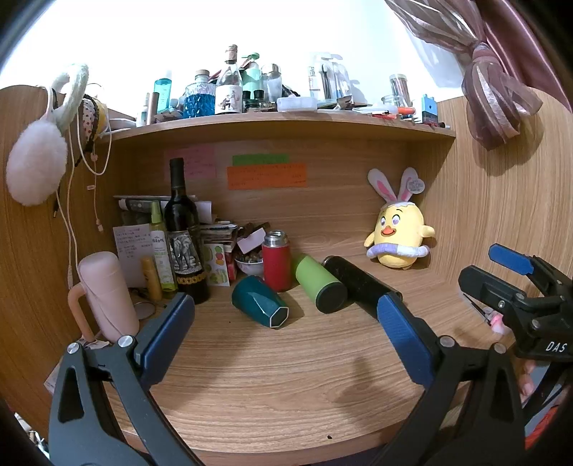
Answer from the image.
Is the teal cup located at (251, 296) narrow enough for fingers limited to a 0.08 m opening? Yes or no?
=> Yes
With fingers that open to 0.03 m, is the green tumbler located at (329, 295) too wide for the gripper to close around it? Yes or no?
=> Yes
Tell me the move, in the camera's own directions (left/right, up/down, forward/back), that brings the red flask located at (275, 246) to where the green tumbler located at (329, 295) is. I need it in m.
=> Right by 0.099 m / down by 0.083 m / back by 0.067 m
